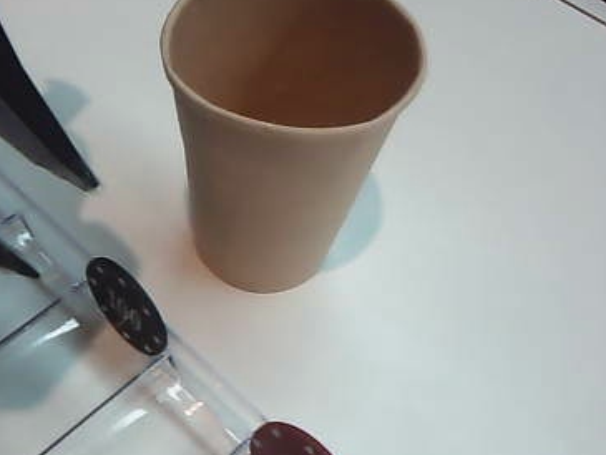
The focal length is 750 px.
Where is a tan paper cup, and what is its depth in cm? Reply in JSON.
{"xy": [293, 62], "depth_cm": 26.1}
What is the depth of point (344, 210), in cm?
24.8
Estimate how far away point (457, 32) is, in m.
0.366
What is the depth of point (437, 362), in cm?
27.0
